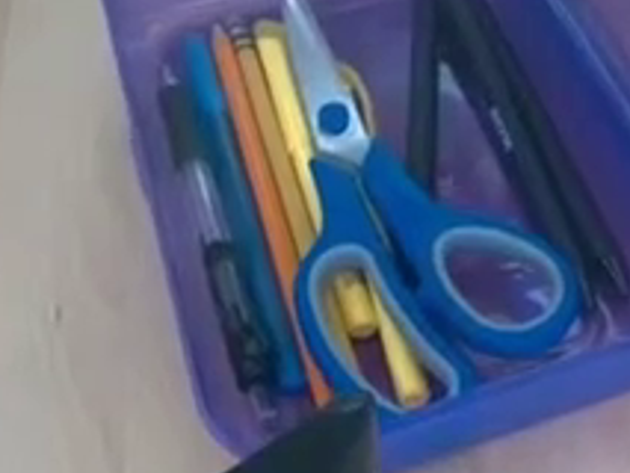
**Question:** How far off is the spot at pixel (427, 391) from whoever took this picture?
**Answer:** That's 10.2 inches.

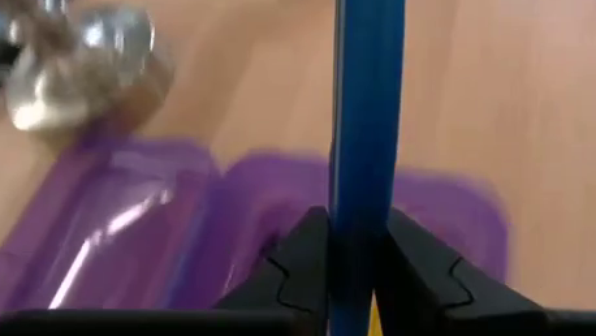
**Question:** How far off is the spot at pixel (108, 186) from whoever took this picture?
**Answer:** That's 11.4 inches.

